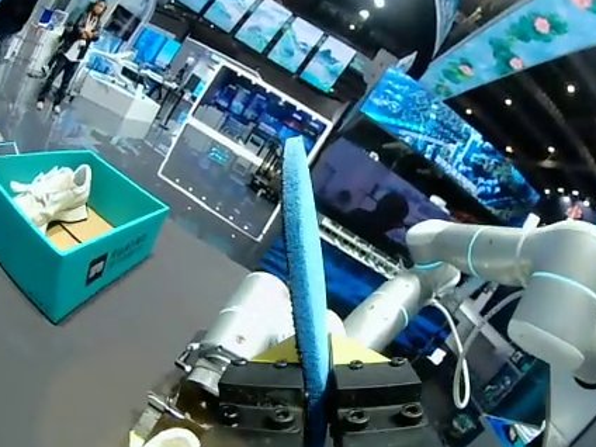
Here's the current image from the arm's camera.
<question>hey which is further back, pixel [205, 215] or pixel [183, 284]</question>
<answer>pixel [205, 215]</answer>
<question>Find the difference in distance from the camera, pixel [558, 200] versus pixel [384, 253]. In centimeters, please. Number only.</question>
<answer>239</answer>
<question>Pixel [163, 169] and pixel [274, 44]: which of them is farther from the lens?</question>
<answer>pixel [274, 44]</answer>
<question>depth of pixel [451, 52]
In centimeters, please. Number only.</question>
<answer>409</answer>
